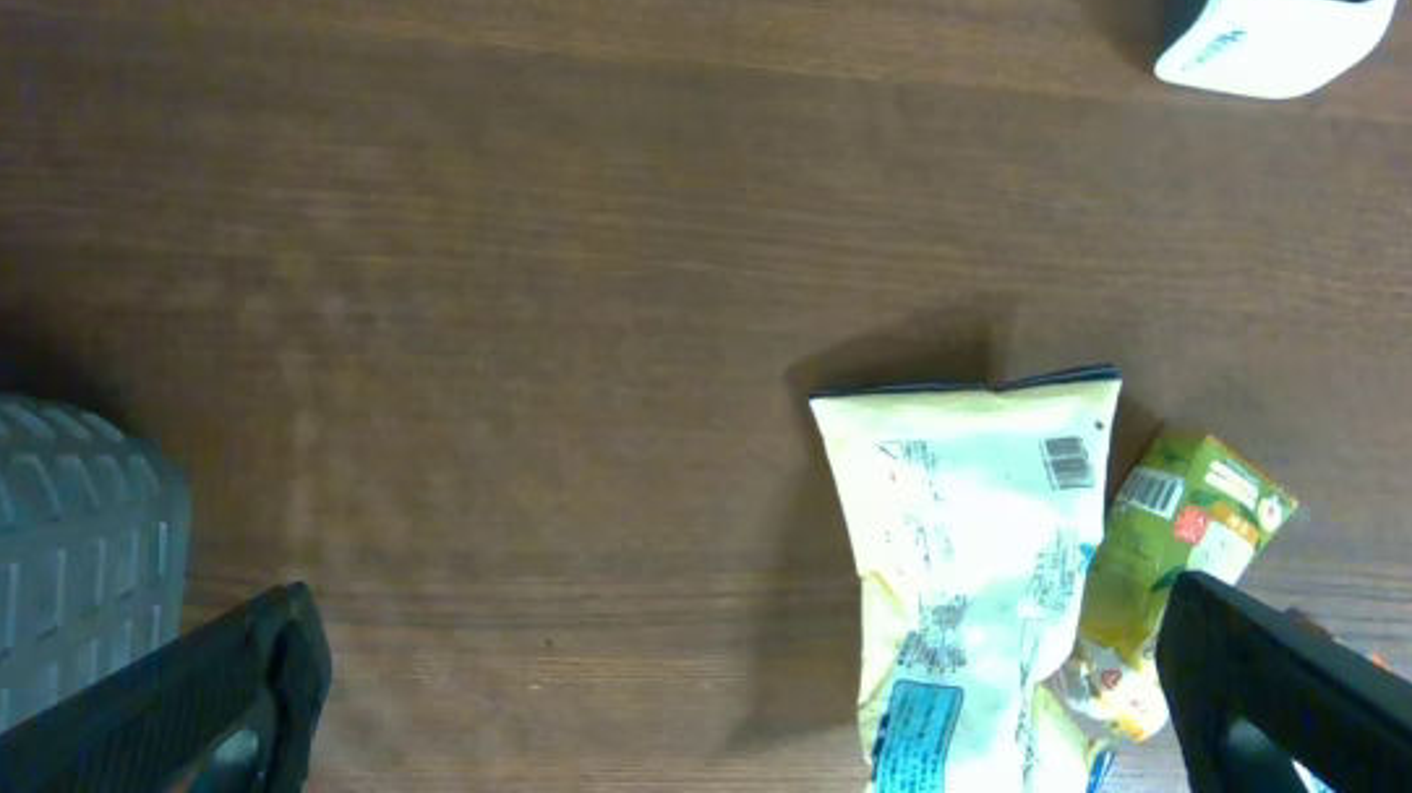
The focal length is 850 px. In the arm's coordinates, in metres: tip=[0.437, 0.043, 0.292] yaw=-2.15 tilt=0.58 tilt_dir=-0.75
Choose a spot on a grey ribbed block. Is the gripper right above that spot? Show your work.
Grey ribbed block: at (48, 496)
Going straight down, the gripper lands at: (672, 470)
Offset right in the image ~ -0.204 m
Offset up in the image ~ -0.004 m
Image right, in the arm's axes = (cos(yaw), sin(yaw)) = (cos(-2.15), sin(-2.15)) = (-0.547, -0.837)
Image up, in the arm's axes = (-sin(yaw), cos(yaw)) = (0.837, -0.547)
Move = offset right * image right + offset up * image up = -0.204 * (-0.547, -0.837) + (-0.004) * (0.837, -0.547) = (0.108, 0.173) m
Target = tip + move = (0.437, 0.043) + (0.108, 0.173) = (0.545, 0.216) m
Distance to move = sqrt(0.108**2 + 0.173**2) = 0.204 m
Lined up (within 0.02 m)? 0.204 >= 0.02, so no
